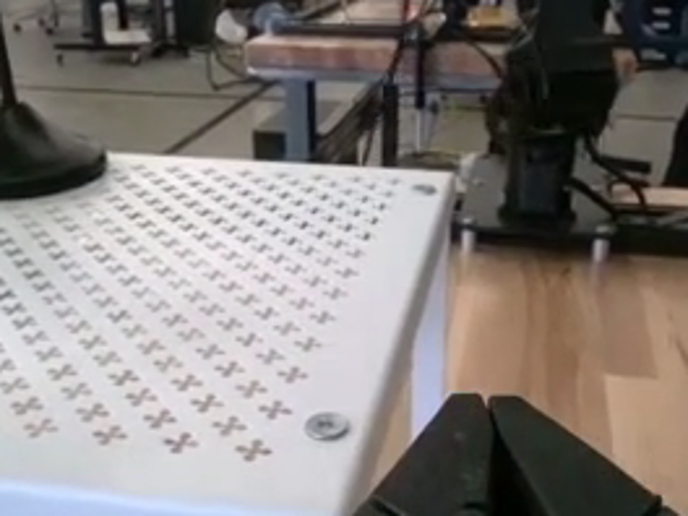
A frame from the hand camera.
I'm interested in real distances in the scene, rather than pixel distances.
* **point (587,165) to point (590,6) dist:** 0.145 metres
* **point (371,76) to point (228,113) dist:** 2.467 metres
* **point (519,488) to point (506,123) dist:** 0.622 metres
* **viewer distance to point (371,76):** 1.729 metres
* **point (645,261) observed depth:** 0.656 metres
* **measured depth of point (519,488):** 0.079 metres
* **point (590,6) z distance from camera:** 0.652 metres
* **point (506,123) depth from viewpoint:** 0.677 metres
